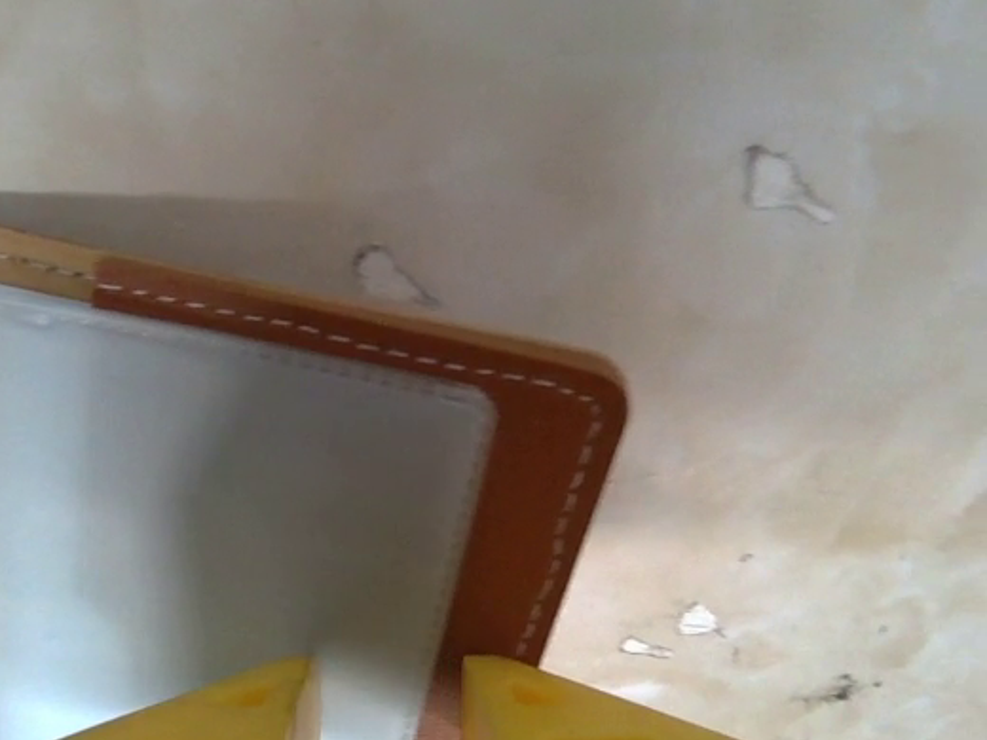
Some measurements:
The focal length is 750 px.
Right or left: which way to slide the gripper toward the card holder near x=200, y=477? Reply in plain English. From the hand's current position, the card holder near x=200, y=477 is to the left.
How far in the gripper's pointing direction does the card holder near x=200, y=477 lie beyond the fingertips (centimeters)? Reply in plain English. The remaining forward travel before the fingers are even with the card holder near x=200, y=477 is 0.9 centimeters.
